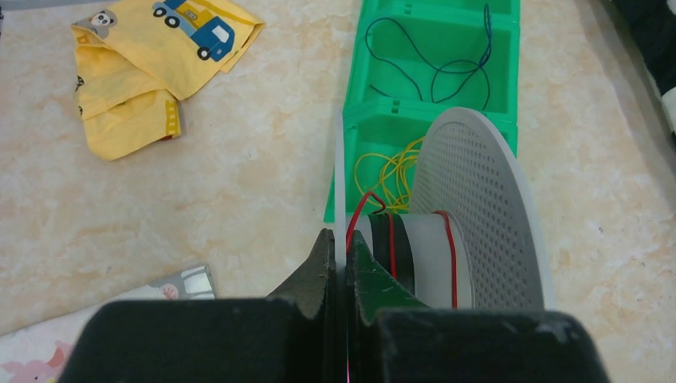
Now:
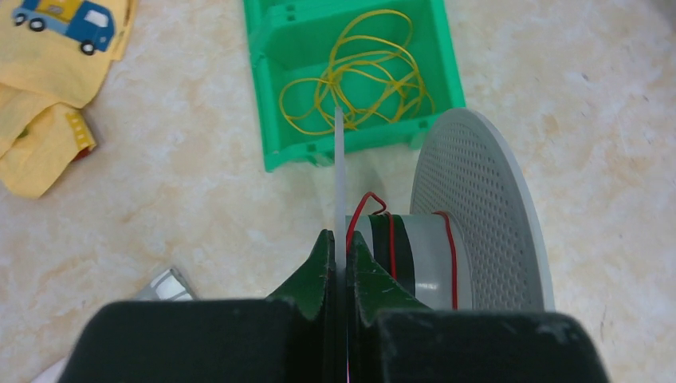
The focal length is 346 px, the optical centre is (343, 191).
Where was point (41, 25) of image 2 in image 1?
[175, 23]
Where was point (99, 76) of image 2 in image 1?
[203, 78]
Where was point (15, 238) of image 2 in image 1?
[70, 187]
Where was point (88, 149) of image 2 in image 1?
[171, 136]
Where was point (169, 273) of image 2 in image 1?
[203, 270]
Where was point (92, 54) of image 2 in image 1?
[205, 60]
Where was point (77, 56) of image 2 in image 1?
[193, 57]
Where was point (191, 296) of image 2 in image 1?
[214, 296]
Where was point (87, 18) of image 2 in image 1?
[213, 31]
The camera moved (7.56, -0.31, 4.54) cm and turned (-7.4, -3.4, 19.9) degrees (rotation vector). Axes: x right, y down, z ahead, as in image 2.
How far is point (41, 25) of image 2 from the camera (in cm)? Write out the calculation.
Same point in image 1: (175, 23)
Lens distortion: small
Without the rotation = (175, 23) rotated by (7.4, 3.4, -19.9) degrees = (134, 39)
Disparity in x = 134 - 41 = 93 px
Pixels from centre = 134 - 343 = -209 px
Depth = (focal length * move right - pixels from centre * move ahead) / disparity = (346 * 7.56 - (-209) * 4.54) / 93 = (2615.76 - (-948.86)) / 93 = 3564.62 / 93 = 38.3 cm
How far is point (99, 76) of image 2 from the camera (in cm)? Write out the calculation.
Same point in image 1: (203, 78)
Lens distortion: small
Without the rotation = (203, 78) rotated by (7.4, 3.4, -19.9) degrees = (183, 84)
Disparity in x = 183 - 99 = 84 px
Pixels from centre = 183 - 343 = -160 px
Depth = (focal length * move right - pixels from centre * move ahead) / disparity = (346 * 7.56 - (-160) * 4.54) / 84 = (2615.76 - (-726.4)) / 84 = 3342.16 / 84 = 39.8 cm
